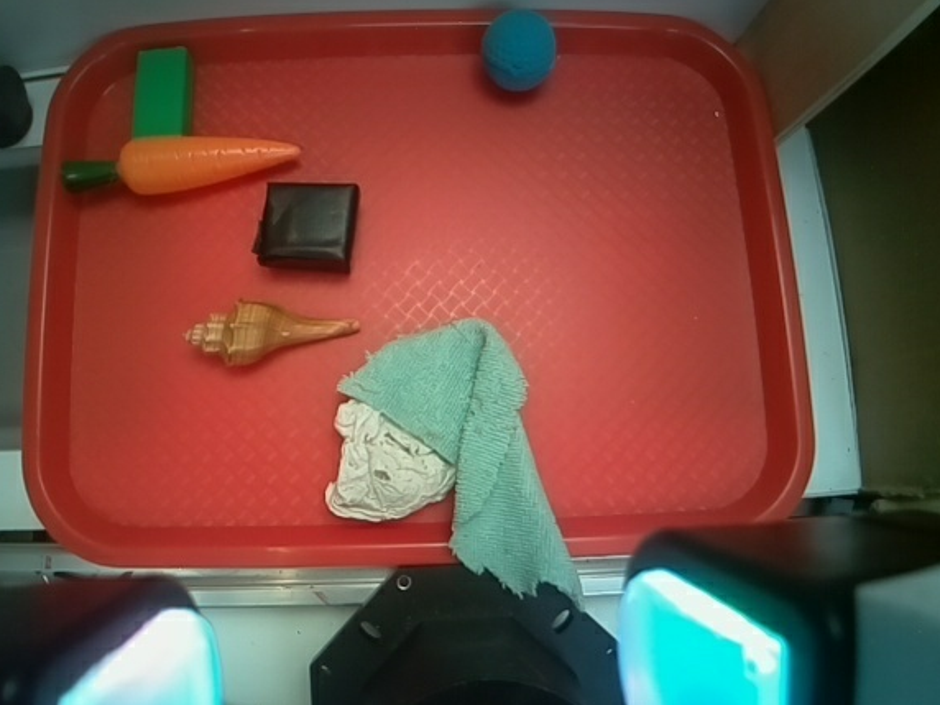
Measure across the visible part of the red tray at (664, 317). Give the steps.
Real size: about 39.5 cm
Opposite edges: (32, 295), (794, 282)
Size in the image = sqrt((794 - 32)^2 + (295 - 282)^2) = 762 px
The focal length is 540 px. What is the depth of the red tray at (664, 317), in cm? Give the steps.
Depth = focal length * real size / size in the image = 540 * 39.5 / 762 = 28.0 cm
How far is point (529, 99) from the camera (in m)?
0.29
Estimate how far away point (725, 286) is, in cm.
28.4
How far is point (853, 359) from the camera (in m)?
0.28
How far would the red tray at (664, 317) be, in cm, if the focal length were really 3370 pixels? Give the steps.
Depth = focal length * real size / size in the image = 3370 * 39.5 / 762 = 174.7 cm
